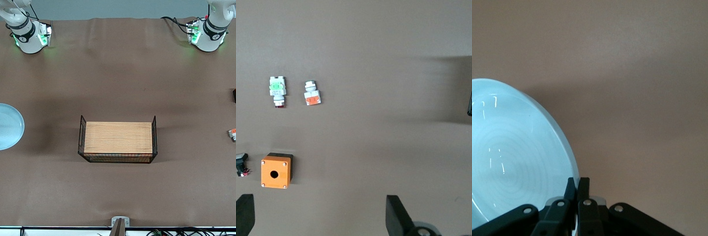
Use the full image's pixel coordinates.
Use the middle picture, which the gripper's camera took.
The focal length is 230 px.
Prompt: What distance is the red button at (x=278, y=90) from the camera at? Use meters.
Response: Its depth is about 0.581 meters.

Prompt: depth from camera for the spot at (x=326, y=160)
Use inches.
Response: 25.2 inches from the camera.

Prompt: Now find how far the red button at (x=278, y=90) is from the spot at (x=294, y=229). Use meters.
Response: Roughly 0.427 meters.

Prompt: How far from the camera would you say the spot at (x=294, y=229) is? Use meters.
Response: 0.669 meters or so.

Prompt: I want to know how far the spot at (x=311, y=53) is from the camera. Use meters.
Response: Depth: 0.593 meters.

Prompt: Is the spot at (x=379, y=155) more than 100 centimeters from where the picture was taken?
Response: no

